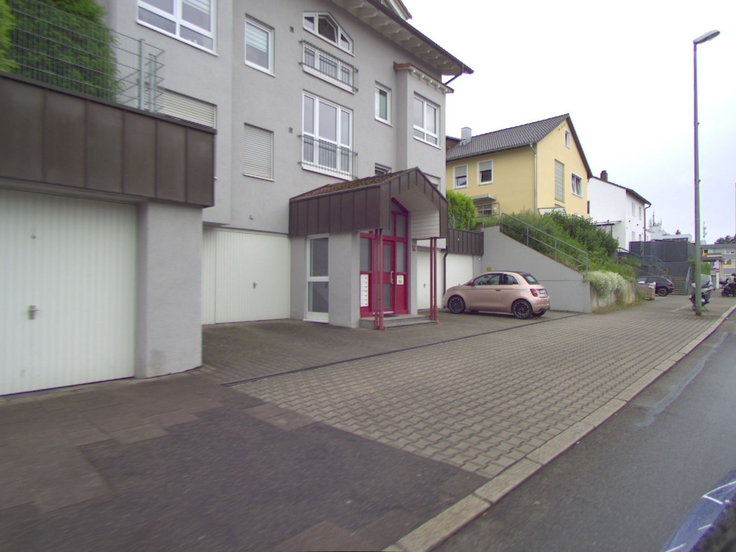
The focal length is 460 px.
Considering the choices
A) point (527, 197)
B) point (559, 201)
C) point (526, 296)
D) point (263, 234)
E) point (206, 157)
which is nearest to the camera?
point (206, 157)

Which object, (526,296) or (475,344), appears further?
(526,296)

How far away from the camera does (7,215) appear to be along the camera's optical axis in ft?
17.1

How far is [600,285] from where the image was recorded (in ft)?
60.0

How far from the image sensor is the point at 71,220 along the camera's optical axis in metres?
5.69

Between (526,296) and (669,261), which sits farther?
(669,261)

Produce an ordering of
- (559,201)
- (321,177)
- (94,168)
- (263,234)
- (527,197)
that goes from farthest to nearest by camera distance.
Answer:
(559,201), (527,197), (321,177), (263,234), (94,168)

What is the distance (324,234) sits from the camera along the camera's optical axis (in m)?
12.2

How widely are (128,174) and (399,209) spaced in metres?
8.77

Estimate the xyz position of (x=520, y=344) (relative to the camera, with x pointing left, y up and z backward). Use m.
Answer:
(-3.08, -1.34, -9.37)

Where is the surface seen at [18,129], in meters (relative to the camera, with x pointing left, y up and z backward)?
(3.82, 1.54, -4.83)

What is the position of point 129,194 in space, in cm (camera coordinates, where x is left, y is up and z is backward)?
(312, 103, -586)

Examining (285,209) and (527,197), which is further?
(527,197)

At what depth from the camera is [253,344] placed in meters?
8.55

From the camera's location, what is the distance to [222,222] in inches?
420

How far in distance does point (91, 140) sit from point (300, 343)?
4.81m

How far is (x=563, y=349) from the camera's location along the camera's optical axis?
8886 mm

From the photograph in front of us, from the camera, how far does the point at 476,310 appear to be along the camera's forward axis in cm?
1733

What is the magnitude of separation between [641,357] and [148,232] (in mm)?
8234

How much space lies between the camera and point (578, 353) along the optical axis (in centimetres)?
832

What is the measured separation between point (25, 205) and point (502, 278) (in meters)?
13.3

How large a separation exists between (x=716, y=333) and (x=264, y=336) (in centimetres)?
1168

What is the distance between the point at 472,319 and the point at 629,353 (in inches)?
218
